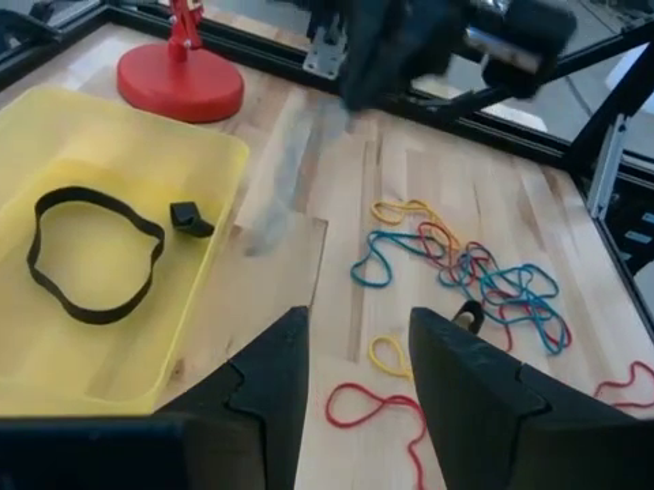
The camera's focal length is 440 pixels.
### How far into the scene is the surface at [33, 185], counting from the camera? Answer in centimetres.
37.2

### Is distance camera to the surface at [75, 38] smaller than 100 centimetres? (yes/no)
Yes

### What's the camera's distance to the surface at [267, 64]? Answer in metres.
0.637

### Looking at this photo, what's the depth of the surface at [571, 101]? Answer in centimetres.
340.7

